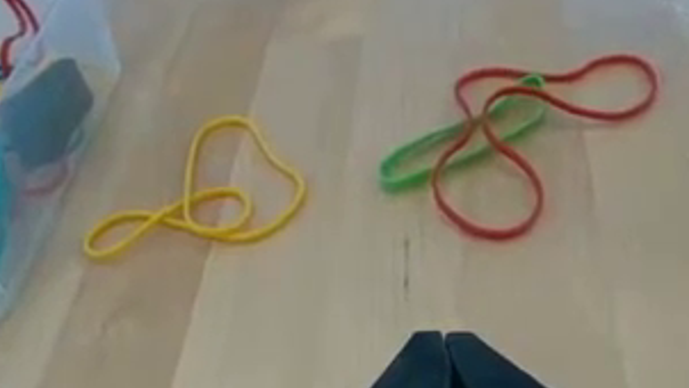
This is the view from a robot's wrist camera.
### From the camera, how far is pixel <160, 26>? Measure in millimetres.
Estimated at 388 mm.

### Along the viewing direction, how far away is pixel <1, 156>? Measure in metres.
About 0.267 m from the camera.

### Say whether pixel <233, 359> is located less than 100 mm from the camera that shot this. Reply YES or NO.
NO

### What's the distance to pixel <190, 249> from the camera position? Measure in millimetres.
The depth is 272 mm.

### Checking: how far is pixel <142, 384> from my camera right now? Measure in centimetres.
Maybe 23.3 cm.

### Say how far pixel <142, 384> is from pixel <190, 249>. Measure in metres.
Close to 0.056 m.

